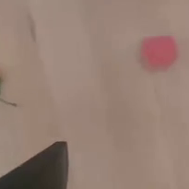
the pink berry at <159, 51> observed depth ... 28.0 centimetres
point <97, 79> depth estimate ... 28.7 centimetres
camera depth of point <9, 12> ... 29.9 centimetres
